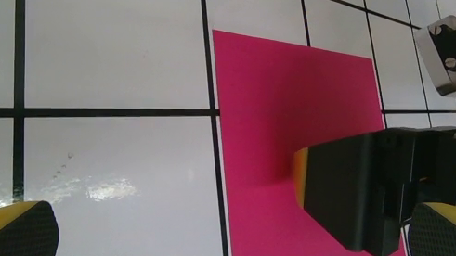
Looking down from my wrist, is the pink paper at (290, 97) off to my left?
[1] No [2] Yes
1
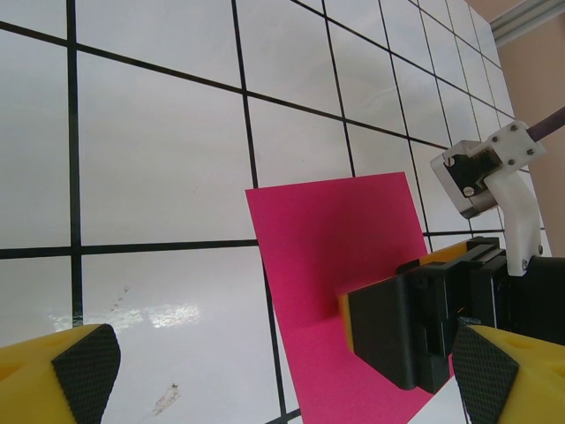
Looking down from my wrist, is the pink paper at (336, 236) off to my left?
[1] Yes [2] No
2
